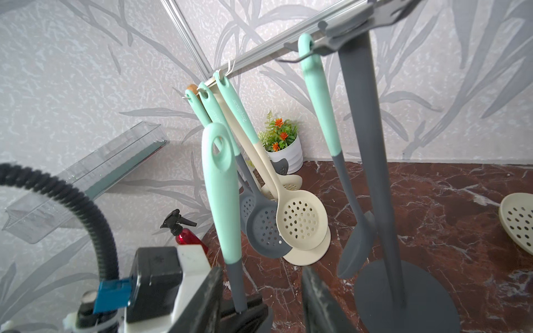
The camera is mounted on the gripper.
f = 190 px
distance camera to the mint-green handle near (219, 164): 10.7 centimetres
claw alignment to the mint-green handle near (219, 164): left: 2.4 centimetres, up: 4.1 centimetres
